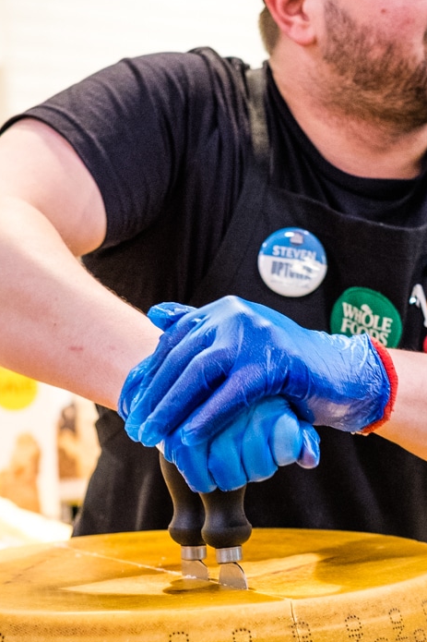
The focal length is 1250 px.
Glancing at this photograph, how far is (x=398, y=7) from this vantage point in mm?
1445

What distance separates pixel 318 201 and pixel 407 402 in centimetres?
41

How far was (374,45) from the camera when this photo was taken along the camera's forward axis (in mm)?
1457

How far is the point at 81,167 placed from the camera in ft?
4.42

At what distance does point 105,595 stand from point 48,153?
61cm

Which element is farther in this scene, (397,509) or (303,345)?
(397,509)

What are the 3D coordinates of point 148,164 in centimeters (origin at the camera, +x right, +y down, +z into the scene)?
(-7, -17, 142)

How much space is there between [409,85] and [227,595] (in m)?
0.79

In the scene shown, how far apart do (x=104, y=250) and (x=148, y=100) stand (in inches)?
7.1

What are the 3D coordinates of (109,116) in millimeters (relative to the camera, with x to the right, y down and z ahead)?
(-113, -220, 1386)

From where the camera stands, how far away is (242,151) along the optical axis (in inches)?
59.4

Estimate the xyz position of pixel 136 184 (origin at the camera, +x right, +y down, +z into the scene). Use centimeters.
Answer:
(-8, -15, 140)

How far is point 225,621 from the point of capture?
2.58 feet

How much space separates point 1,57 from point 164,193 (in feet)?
8.00

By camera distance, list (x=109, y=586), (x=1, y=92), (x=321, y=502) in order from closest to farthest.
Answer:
1. (x=109, y=586)
2. (x=321, y=502)
3. (x=1, y=92)

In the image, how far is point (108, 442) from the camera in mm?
1503

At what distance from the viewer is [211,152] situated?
1.49m

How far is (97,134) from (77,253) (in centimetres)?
13

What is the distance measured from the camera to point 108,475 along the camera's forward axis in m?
1.51

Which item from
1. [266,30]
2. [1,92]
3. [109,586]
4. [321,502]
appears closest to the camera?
[109,586]

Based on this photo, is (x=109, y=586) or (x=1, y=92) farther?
(x=1, y=92)

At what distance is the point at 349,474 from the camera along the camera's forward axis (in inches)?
54.7
